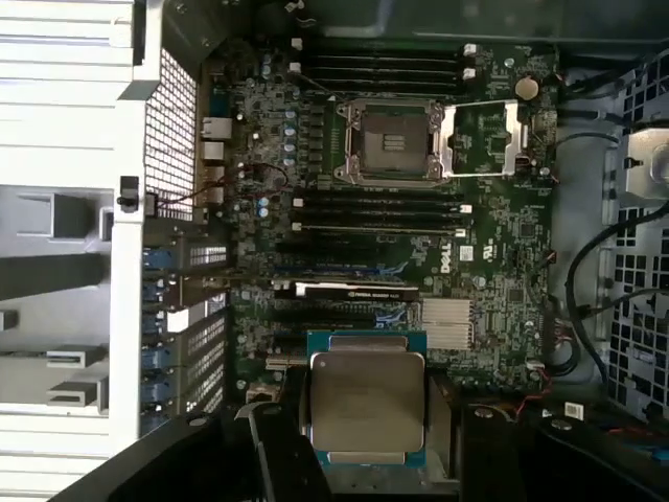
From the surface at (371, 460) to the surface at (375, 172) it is 25.8 cm.
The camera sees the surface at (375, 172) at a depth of 36.4 cm.
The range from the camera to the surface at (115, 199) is 21.9 cm.
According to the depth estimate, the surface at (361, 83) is 36.2 cm from the camera.
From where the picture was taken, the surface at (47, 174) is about 39.2 cm away.
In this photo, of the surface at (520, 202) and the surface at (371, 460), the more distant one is the surface at (520, 202).
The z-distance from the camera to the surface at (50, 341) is 39.1 cm.
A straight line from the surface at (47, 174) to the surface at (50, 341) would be 16.0 cm long.
